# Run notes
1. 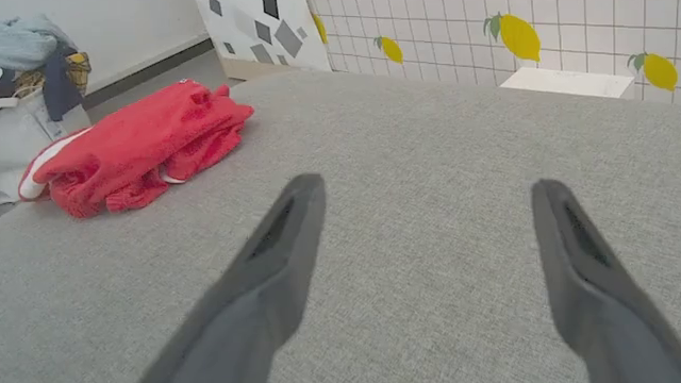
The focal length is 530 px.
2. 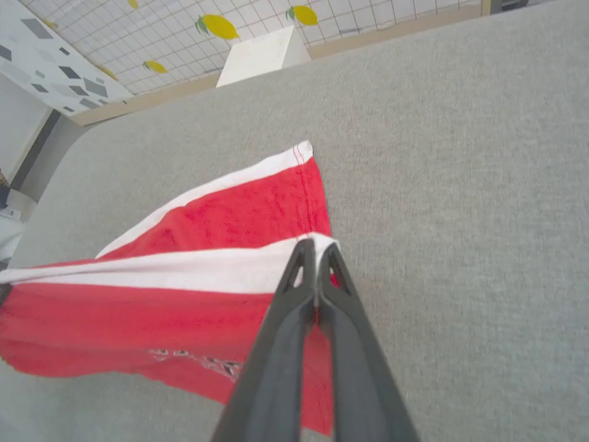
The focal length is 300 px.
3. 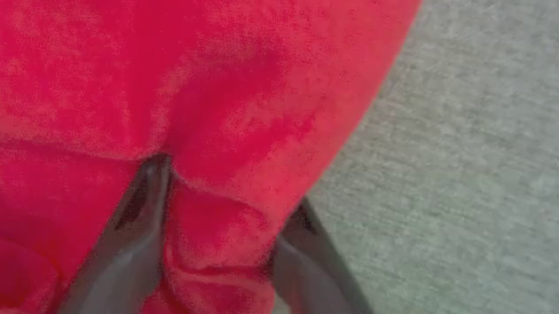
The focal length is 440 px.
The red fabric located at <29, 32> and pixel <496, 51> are 10.1 cm apart.
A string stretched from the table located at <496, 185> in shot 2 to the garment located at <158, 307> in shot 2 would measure 24.5 cm.
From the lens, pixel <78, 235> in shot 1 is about 43.2 cm away.
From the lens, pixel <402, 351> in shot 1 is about 24.4 cm away.
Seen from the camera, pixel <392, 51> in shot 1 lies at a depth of 119.2 cm.
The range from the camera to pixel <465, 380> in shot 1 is 22.2 cm.
